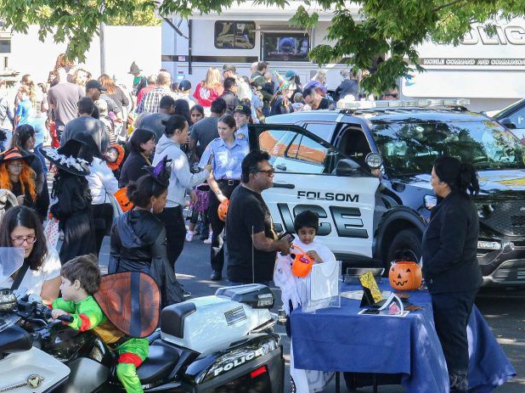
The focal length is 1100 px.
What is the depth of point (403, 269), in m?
8.422
